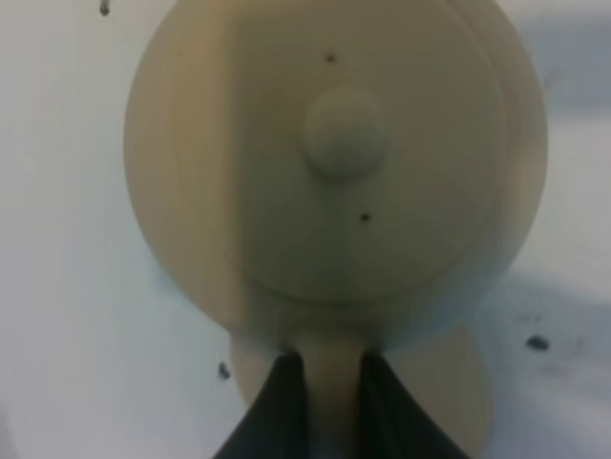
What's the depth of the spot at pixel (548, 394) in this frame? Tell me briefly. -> Its depth is about 0.20 metres.
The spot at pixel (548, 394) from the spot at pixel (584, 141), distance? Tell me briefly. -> 0.09 metres
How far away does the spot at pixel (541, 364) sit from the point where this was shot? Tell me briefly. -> About 0.20 metres.
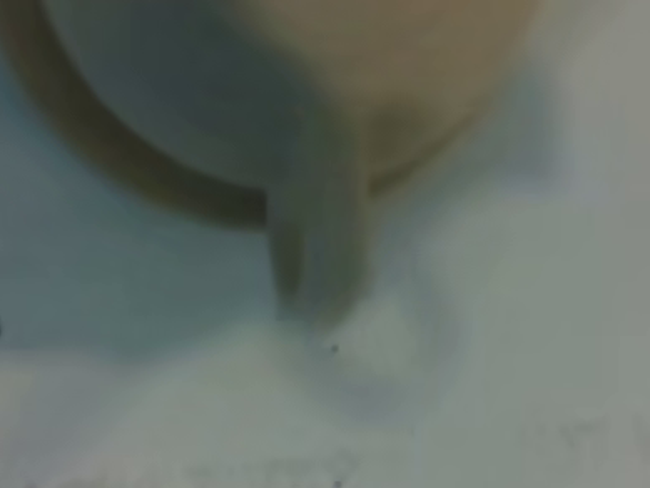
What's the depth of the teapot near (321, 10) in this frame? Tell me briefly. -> Its depth is about 0.16 metres.
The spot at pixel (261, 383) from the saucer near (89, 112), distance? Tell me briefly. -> 0.07 metres
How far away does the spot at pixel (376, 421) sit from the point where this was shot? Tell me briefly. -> About 0.23 metres.
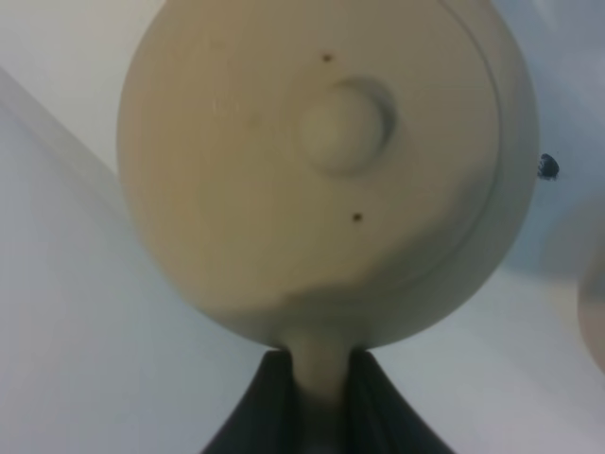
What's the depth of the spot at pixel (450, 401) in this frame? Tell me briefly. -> Its depth is about 0.35 metres.
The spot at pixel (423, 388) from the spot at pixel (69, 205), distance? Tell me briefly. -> 0.28 metres
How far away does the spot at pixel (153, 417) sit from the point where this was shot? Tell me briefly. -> About 0.40 metres.
